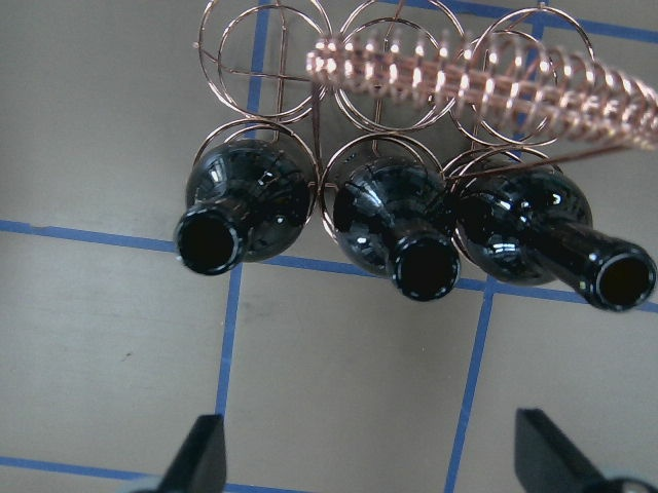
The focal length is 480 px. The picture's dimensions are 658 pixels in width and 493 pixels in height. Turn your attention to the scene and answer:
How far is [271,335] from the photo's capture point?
17.75 inches

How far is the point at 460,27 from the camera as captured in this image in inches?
15.68

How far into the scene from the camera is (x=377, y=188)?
0.833 ft

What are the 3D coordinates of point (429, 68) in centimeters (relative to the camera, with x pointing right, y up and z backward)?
(2.1, 4.0, -10.8)

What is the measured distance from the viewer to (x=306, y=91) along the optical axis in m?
0.412

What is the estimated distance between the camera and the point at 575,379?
46.3 cm

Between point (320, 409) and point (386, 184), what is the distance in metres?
0.288

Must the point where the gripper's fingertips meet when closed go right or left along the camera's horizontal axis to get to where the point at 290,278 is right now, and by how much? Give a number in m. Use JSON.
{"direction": "left", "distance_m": 0.052}

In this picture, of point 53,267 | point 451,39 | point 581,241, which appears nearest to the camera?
point 581,241

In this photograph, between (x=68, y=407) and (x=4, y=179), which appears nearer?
(x=4, y=179)

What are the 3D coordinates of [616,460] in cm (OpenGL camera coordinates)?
(28.5, -22.0, -47.8)

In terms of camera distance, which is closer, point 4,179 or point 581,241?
point 581,241

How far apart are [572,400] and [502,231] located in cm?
28.9

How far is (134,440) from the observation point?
0.467 metres

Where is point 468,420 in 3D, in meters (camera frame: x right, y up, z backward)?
(0.131, -0.175, -0.468)

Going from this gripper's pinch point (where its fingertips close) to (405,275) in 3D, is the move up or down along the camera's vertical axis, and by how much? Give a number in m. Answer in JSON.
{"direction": "up", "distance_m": 0.048}

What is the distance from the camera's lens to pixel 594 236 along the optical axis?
20.3 cm

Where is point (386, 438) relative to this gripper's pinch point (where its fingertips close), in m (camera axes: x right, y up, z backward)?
(0.040, -0.133, -0.310)

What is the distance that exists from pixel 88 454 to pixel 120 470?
3.5 centimetres

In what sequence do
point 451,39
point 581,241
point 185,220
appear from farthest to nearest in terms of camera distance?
point 451,39
point 581,241
point 185,220

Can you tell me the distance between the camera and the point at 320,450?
1.546ft

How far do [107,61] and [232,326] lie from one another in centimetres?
25.9

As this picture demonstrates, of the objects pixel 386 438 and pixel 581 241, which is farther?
pixel 386 438

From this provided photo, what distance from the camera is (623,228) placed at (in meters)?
0.437

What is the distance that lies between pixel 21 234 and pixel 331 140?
0.295 meters

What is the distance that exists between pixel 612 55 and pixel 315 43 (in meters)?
0.258

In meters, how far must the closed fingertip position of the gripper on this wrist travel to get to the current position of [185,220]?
0.098
